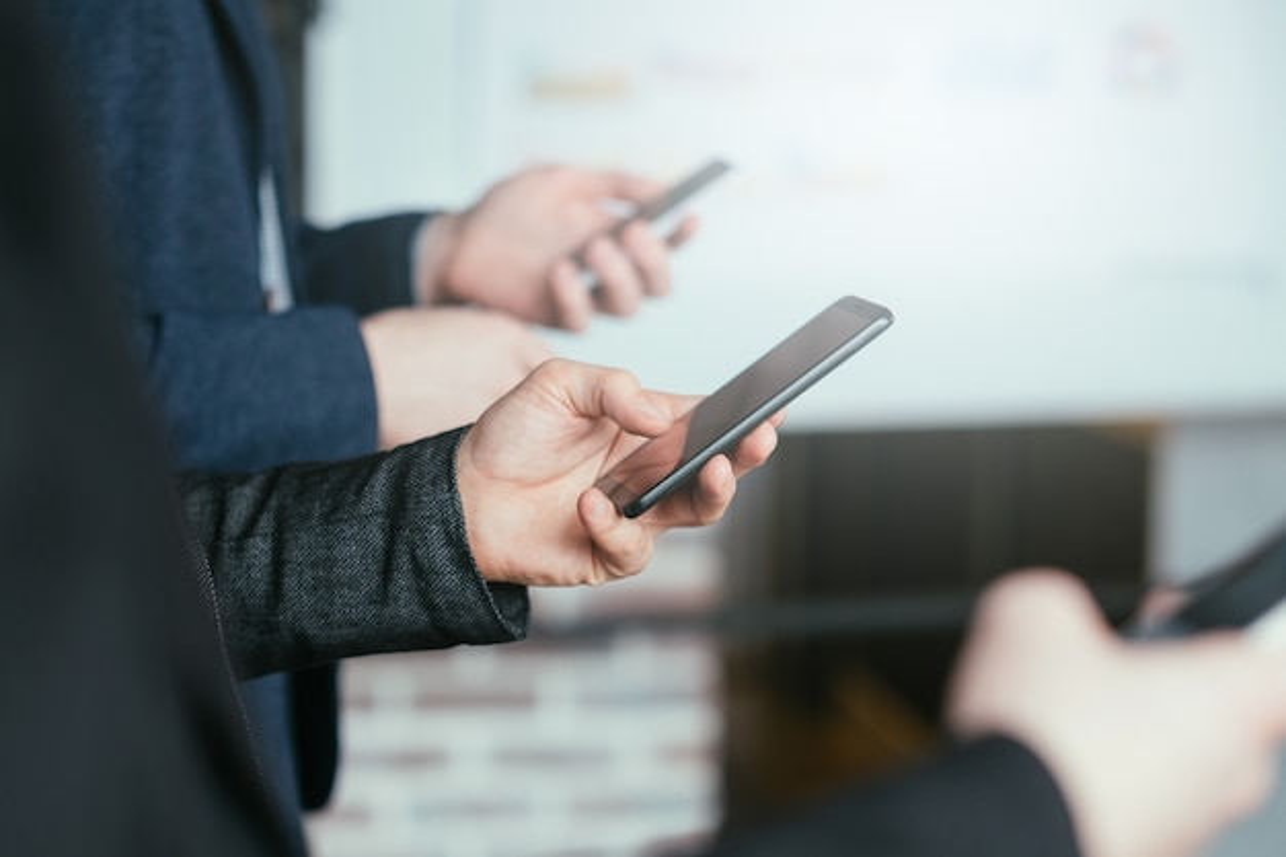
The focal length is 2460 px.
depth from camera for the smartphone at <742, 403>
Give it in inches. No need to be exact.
40 in
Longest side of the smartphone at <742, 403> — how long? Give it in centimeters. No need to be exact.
13 cm
